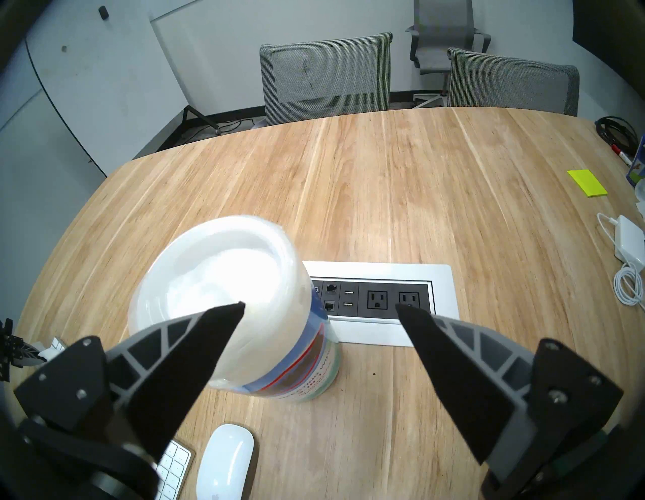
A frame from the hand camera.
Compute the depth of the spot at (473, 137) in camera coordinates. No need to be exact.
about 0.52 m

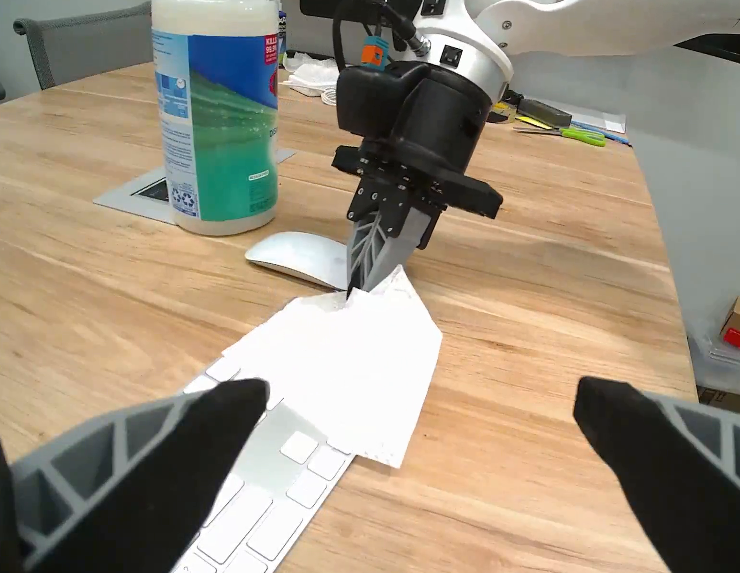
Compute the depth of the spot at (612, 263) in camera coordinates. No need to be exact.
about 0.48 m

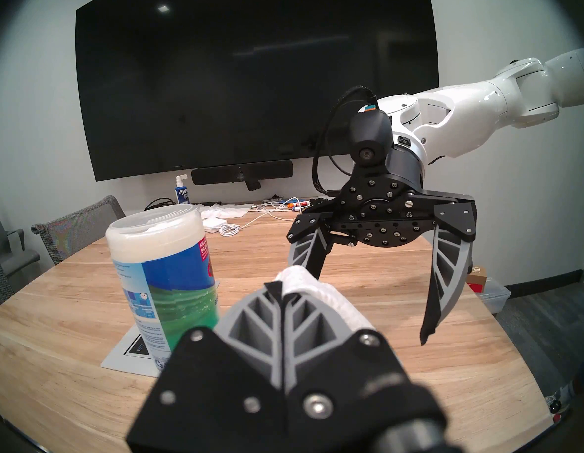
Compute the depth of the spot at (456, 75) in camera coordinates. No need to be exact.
about 0.94 m

